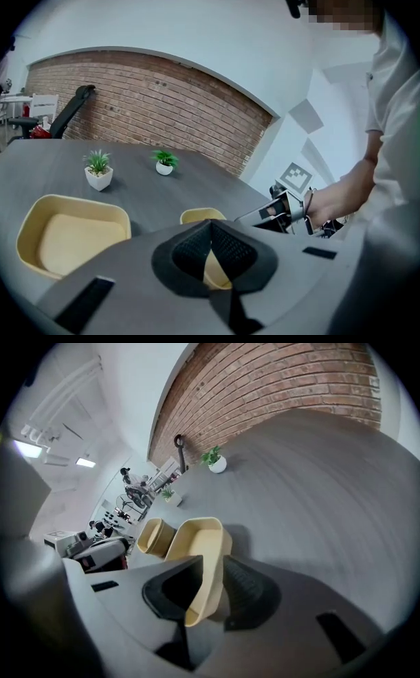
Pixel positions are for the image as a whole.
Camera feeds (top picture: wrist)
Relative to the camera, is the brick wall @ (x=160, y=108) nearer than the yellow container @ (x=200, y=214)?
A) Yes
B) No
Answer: B
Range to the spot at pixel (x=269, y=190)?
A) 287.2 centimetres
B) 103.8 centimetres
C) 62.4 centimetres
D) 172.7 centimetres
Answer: B
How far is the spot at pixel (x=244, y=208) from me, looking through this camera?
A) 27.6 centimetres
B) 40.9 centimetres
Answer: B
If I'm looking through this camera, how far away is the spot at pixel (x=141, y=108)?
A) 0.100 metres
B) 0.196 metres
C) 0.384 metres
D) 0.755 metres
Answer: D
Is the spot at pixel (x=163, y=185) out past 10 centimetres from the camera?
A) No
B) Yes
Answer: B
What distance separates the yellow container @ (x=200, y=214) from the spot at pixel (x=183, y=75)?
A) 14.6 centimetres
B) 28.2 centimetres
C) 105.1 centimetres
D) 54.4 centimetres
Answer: C
